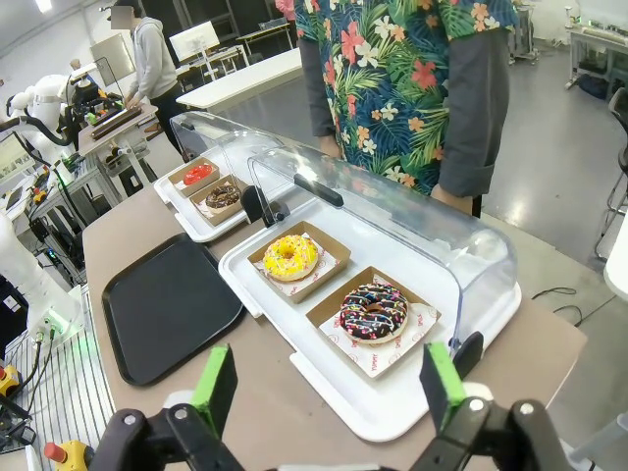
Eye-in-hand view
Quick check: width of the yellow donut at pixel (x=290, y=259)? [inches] Approximately 3.7in
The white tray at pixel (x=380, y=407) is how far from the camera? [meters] Approximately 0.398m
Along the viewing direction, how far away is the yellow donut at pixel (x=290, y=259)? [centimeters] Approximately 59.8cm
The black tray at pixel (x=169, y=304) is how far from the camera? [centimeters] Approximately 64.0cm
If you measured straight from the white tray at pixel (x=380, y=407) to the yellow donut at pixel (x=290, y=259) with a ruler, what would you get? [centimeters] Approximately 29.1cm
